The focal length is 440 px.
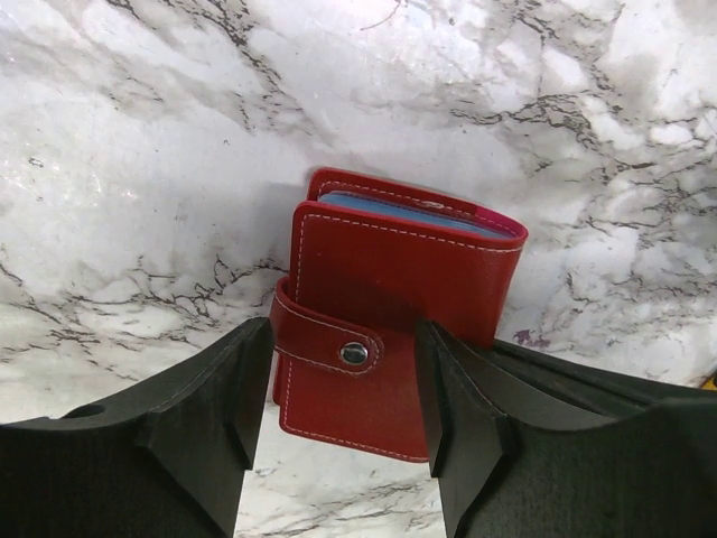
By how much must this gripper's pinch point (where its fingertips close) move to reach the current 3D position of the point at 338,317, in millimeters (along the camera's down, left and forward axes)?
(-4, 1, 4)

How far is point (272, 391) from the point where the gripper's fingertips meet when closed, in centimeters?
5.4

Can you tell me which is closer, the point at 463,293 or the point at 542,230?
the point at 463,293

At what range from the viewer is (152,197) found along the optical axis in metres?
0.138

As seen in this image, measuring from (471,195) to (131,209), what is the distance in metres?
0.120

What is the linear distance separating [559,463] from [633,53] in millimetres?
174

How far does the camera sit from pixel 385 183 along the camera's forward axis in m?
0.152

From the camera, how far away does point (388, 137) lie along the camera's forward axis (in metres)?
0.151

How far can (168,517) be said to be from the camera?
0.073m

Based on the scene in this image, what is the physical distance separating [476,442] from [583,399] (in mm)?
71

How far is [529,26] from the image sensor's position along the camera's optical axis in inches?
5.79

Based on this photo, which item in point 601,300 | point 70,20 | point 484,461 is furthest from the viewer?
point 601,300

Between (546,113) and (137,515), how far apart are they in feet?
0.566

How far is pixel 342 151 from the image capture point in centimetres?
14.9

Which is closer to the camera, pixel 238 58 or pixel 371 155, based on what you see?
pixel 238 58

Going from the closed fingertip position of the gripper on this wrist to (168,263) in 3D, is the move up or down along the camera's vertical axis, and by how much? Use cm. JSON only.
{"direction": "up", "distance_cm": 2.2}

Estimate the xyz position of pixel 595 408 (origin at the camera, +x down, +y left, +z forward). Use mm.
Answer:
(39, -68, 127)

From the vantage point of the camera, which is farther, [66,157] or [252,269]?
[252,269]

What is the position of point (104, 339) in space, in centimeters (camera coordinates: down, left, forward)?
(2.3, 9.2, 15.5)

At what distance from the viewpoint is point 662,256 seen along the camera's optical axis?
0.722ft

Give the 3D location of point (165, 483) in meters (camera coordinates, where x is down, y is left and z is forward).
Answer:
(0.034, 0.032, 0.071)

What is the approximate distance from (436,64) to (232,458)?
0.133 meters

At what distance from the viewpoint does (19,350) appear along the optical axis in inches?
5.82

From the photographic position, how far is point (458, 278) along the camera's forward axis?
0.461 ft

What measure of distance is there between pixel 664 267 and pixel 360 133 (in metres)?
0.180

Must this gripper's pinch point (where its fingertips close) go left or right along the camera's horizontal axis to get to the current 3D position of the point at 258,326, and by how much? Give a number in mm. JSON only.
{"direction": "left", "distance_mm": 25}

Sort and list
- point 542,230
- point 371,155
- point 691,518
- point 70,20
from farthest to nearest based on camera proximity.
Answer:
point 542,230 > point 371,155 > point 70,20 > point 691,518
